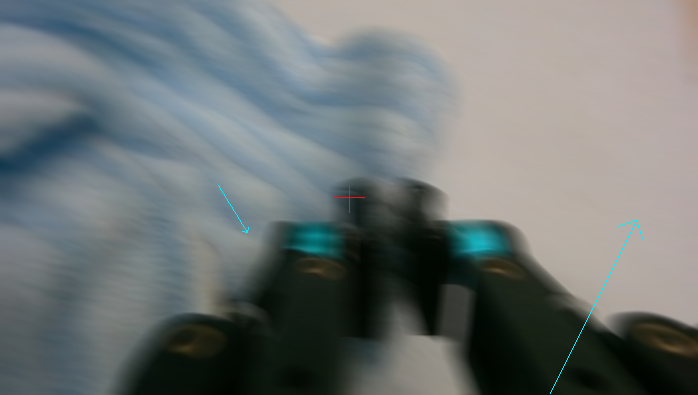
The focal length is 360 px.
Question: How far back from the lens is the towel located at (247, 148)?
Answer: The camera is 12.3 cm from the towel located at (247, 148).

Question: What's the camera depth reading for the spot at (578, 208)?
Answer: Roughly 15.1 cm from the viewpoint.

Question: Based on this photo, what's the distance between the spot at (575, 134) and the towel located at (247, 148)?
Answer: It's about 15.2 cm.

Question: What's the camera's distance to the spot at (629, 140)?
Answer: Roughly 17.3 cm from the viewpoint.

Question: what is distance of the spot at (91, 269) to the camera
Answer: It's 9.2 cm away.

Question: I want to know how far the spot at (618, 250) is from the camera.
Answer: About 14.3 cm from the camera.

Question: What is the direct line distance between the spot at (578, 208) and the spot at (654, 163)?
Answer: Around 5.4 cm.

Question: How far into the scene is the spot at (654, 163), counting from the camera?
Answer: The spot at (654, 163) sits about 16.8 cm away.

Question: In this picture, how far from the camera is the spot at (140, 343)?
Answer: About 8.7 cm.

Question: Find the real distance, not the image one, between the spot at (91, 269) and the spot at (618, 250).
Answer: They're about 18.3 cm apart.

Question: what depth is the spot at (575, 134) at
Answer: About 17.1 cm from the camera.

